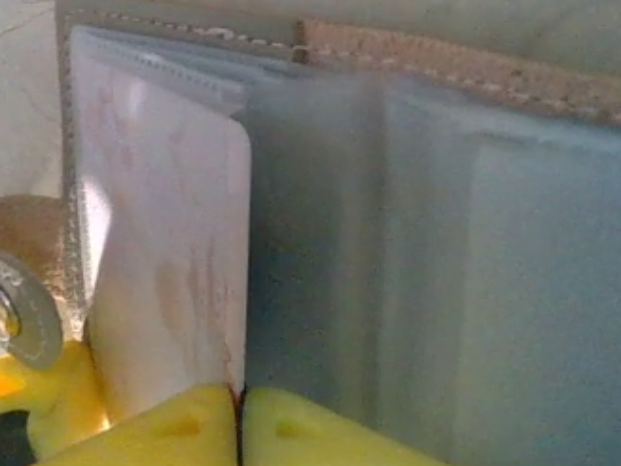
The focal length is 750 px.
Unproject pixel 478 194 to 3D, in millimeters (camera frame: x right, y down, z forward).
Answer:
(20, -5, 95)

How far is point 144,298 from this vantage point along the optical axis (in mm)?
122

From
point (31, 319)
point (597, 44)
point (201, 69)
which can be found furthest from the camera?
point (31, 319)

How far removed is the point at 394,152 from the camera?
9.9cm

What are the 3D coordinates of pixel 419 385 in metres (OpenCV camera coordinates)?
(0.015, 0.020, 0.107)

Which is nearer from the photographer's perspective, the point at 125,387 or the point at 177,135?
the point at 177,135

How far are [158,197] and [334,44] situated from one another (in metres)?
0.037

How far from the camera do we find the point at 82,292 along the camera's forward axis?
137 millimetres

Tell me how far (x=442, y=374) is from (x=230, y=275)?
31 millimetres

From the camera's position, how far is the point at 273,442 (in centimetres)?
7.9

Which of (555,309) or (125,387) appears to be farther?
(125,387)

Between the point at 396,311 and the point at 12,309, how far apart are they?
69 millimetres

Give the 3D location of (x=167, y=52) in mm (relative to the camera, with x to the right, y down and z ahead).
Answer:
(-22, -28, 113)

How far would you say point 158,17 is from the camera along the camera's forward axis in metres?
0.115

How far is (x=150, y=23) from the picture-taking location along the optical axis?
11.6 cm

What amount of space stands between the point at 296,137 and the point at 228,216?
0.014 metres

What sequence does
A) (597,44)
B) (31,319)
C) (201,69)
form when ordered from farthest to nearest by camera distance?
(31,319)
(201,69)
(597,44)

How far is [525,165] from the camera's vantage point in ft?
0.297

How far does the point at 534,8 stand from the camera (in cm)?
8.4

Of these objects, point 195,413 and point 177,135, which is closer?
point 195,413

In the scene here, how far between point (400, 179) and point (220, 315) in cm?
3.2

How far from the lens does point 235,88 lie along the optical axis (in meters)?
0.103

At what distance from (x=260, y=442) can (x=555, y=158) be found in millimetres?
46
